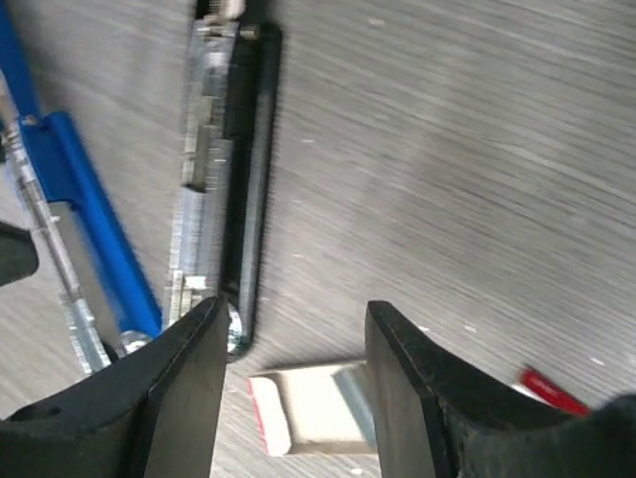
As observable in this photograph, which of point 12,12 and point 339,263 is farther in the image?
point 12,12

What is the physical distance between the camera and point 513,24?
193 millimetres

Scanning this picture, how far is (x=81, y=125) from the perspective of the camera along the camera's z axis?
283 millimetres

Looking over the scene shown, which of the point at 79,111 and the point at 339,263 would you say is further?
the point at 79,111

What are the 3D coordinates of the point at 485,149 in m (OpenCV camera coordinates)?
(0.061, -0.032, 0.203)

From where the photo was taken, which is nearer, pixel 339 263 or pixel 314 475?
pixel 339 263

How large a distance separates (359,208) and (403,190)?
0.020m

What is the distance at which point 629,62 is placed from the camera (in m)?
0.181

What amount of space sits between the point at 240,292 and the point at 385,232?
0.073 meters

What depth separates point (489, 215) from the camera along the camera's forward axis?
0.206 meters

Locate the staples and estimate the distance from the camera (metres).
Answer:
(550, 388), 0.204 metres

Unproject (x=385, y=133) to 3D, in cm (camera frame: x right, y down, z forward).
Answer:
(2.6, -4.1, 21.8)

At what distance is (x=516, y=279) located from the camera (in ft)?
0.676

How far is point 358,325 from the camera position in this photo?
0.772 ft

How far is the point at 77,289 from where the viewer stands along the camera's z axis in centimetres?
26.2

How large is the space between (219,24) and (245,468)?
0.675 feet

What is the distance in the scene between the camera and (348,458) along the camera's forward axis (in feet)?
0.813

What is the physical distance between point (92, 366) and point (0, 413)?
0.143 m
